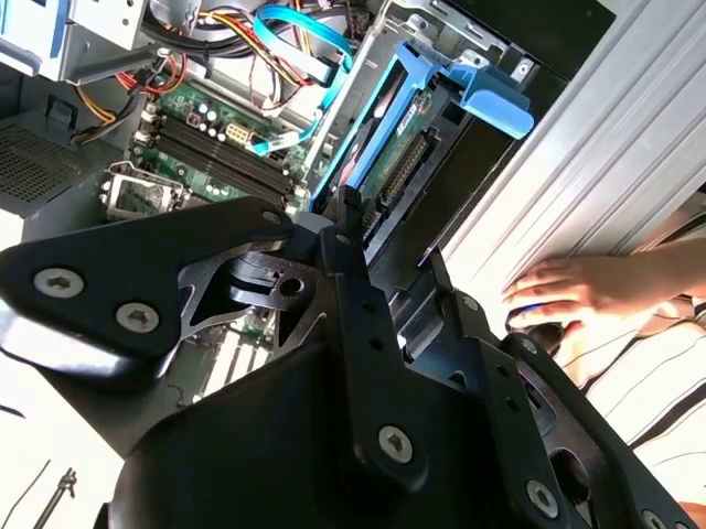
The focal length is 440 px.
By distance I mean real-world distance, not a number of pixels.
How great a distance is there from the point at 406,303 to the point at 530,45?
16.4 cm

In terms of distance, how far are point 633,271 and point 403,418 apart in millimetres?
501

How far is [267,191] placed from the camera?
430 mm

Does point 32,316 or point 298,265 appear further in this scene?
point 298,265

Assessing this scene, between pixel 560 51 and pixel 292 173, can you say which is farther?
pixel 292 173

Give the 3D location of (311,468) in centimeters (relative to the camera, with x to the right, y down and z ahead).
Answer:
(-0.6, 3.0, 6.2)

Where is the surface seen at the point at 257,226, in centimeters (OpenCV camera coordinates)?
(-2.3, -0.9, 10.7)

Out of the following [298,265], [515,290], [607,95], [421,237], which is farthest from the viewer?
[515,290]

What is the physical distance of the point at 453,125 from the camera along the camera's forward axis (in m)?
0.127

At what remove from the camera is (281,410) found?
69 millimetres

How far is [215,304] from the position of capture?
108mm

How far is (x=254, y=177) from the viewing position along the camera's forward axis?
1.390ft

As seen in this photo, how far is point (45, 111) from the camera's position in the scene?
1.332ft

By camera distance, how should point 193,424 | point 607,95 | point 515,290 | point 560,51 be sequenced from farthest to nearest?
point 515,290 > point 607,95 > point 560,51 > point 193,424

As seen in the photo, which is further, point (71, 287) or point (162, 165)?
point (162, 165)

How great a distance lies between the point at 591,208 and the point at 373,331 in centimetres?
45.4

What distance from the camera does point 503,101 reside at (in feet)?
0.390

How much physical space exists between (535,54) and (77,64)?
0.263 meters

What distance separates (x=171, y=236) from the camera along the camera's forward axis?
0.089 m

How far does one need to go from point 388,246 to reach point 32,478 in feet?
5.011

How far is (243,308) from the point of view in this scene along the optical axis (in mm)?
110

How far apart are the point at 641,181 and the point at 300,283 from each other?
0.456m

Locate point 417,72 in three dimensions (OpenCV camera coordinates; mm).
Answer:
(23, -66, 149)
